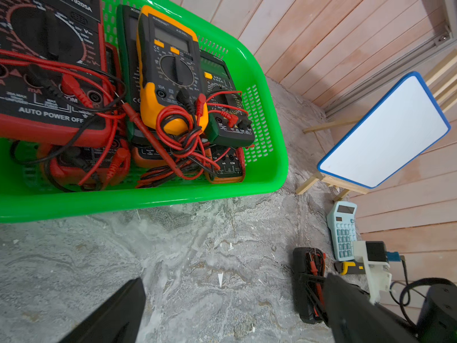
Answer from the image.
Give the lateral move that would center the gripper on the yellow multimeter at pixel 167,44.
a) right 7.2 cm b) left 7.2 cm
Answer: b
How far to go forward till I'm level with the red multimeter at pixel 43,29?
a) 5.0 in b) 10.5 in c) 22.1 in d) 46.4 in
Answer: a
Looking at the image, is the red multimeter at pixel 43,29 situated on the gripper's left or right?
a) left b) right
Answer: a
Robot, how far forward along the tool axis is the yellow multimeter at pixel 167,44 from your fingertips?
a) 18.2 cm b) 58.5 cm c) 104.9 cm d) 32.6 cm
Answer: a
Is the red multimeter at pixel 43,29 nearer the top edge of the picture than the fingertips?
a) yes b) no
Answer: a
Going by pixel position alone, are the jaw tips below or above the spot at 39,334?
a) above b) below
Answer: a
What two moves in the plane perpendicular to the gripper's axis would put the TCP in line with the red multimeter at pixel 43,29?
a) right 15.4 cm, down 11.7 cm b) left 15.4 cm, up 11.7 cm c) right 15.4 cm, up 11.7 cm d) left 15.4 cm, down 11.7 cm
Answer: b
